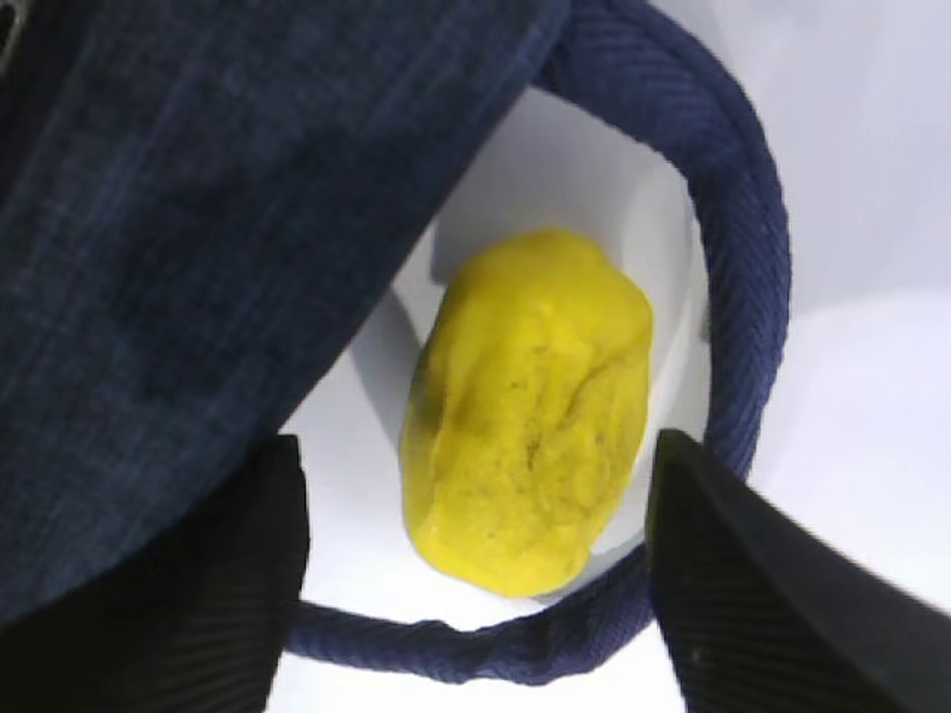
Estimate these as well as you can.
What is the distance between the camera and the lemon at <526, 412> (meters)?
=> 0.120
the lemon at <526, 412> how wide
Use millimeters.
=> 43
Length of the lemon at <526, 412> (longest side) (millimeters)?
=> 65
